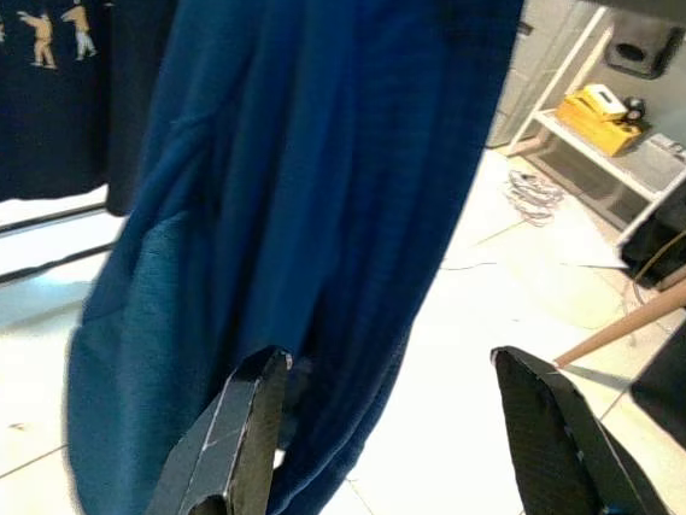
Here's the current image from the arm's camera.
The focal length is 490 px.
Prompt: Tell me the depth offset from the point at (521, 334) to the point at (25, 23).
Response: -64.1 centimetres

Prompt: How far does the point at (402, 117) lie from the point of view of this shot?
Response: 10.2 centimetres

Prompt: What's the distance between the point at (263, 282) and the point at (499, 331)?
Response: 109.8 centimetres

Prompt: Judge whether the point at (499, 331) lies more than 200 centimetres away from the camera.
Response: no

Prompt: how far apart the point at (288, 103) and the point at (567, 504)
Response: 9.2 centimetres

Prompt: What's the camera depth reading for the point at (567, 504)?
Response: 7.4 centimetres

